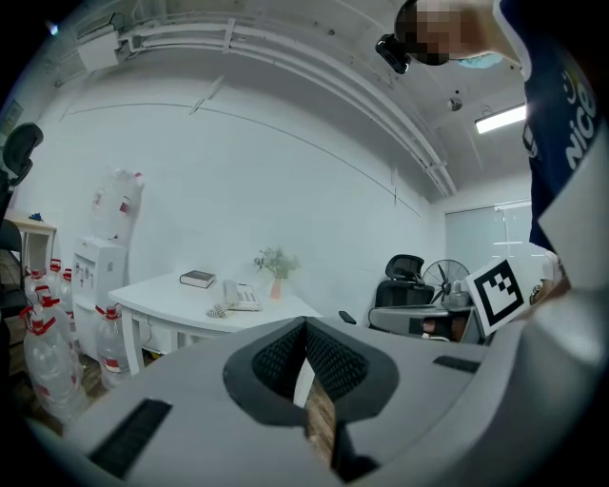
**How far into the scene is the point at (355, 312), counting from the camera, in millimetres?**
roughly 1348 millimetres

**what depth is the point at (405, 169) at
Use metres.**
roughly 1.906 metres

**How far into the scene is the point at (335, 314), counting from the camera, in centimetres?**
roughly 125.7 centimetres

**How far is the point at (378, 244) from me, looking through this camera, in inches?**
roughly 59.3 inches

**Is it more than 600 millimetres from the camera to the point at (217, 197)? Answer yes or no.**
yes

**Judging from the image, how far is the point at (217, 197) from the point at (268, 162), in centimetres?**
roughly 50.7 centimetres

